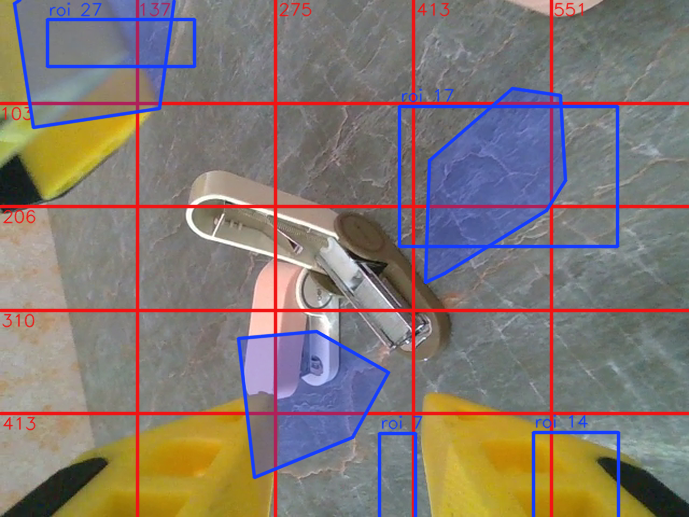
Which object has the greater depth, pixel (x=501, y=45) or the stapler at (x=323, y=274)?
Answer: stapler at (x=323, y=274)
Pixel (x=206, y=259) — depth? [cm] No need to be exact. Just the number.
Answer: 29
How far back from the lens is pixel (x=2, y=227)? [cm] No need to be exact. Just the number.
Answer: 57
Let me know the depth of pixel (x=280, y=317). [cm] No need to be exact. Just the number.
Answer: 18
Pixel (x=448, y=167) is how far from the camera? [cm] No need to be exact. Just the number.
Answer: 16
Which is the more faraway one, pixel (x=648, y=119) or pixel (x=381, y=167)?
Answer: pixel (x=381, y=167)
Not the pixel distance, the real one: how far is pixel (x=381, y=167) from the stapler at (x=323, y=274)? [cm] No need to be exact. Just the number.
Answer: 5
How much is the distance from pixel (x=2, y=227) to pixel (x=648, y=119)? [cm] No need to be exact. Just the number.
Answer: 72
